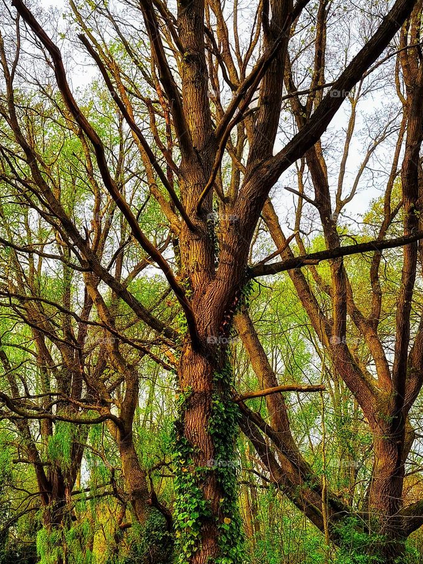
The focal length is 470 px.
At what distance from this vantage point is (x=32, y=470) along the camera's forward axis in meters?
12.8

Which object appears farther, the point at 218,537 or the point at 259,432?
the point at 259,432

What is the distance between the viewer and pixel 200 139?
5.29 meters

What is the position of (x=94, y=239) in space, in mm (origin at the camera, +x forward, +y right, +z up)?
(9461, -2351, 837)

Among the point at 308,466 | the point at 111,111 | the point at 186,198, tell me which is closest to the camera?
the point at 186,198

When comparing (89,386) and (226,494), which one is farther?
(89,386)

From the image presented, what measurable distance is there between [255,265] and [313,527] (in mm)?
5049

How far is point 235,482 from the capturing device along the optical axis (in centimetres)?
430

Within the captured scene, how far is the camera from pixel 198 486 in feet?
13.4

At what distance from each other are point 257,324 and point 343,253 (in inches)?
250

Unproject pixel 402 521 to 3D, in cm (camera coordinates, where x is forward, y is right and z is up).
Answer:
(632, 264, -332)

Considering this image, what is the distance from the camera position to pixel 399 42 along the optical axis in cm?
688

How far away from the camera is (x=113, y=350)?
7.46 meters

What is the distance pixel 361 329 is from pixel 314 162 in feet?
9.13

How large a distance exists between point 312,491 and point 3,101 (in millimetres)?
7872

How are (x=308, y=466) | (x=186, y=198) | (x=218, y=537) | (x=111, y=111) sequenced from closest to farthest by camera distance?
1. (x=218, y=537)
2. (x=186, y=198)
3. (x=308, y=466)
4. (x=111, y=111)

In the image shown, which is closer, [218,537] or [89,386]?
[218,537]

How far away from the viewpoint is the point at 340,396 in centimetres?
735

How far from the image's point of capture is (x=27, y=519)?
1149 cm

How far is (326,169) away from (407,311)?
8.93 feet

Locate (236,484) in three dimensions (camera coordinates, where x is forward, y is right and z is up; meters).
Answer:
(4.35, 0.24, -1.93)

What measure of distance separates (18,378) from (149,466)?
12.9 ft

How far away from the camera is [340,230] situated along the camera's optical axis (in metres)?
7.13
